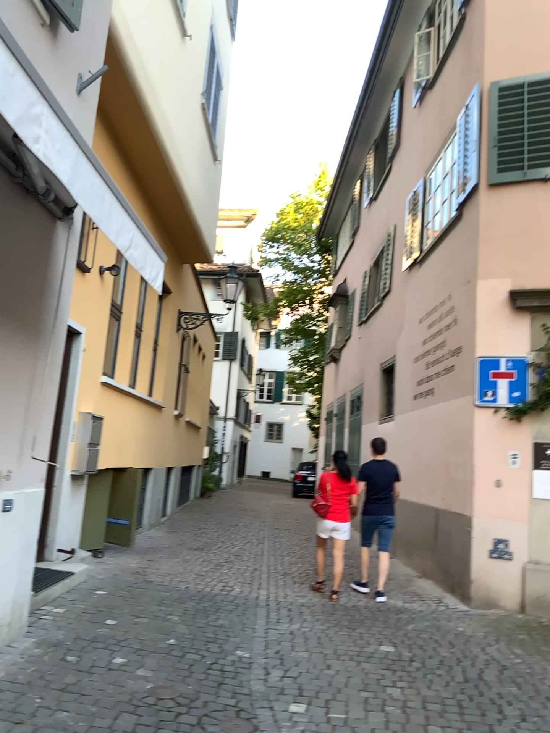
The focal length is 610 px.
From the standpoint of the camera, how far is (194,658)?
4.14 m

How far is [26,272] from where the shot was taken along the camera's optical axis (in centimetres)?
393

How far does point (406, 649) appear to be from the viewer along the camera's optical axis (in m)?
4.74

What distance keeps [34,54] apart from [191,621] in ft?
14.1

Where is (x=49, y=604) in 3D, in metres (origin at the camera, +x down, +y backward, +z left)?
(1.94, -4.80, 1.77)

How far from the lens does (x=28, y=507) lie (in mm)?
4172

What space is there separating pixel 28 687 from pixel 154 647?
1.04 meters

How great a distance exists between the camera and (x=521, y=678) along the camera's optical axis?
438 cm

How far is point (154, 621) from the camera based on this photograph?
4781 mm

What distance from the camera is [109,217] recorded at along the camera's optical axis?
3139mm

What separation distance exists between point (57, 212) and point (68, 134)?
1936 millimetres

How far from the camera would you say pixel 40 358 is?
4.12m

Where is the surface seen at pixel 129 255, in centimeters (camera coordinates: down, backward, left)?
(-63, -369, 88)

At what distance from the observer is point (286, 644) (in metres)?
4.61

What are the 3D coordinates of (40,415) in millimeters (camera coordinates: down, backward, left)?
(389, -4191, 1606)
